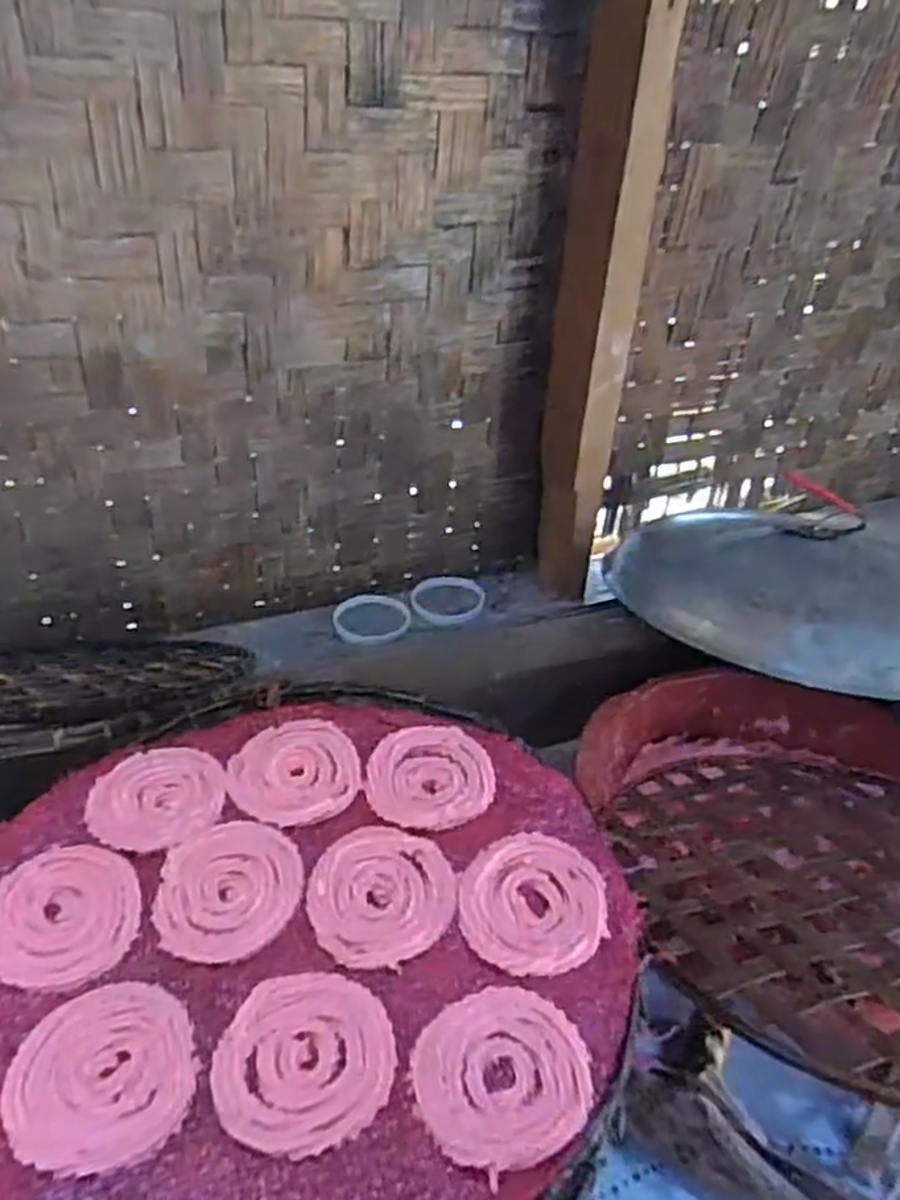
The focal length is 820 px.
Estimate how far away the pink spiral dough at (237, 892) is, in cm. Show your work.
Edge pixels: (156, 892), (302, 892)
Actual size ≈ 8.3 cm
Size in the image = 302 - 156 = 146 px
Depth = focal length * actual size / size in the image = 820 * 8.3 / 146 = 46.6 cm
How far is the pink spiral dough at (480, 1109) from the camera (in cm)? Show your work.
Edge pixels: (453, 1002), (553, 1156)
Actual size ≈ 8.6 cm
Size in the image = sqrt((553 - 453)^2 + (1156 - 1002)^2) = 184 px
Depth = focal length * actual size / size in the image = 820 * 8.6 / 184 = 38.3 cm
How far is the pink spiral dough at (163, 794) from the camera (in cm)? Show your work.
Edge pixels: (85, 802), (225, 802)
Actual size ≈ 8.7 cm
Size in the image = 225 - 85 = 140 px
Depth = focal length * actual size / size in the image = 820 * 8.7 / 140 = 51.0 cm
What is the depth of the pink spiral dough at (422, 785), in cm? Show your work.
Edge pixels: (364, 780), (496, 780)
Actual size ≈ 8.5 cm
Size in the image = 496 - 364 = 132 px
Depth = focal length * actual size / size in the image = 820 * 8.5 / 132 = 52.8 cm
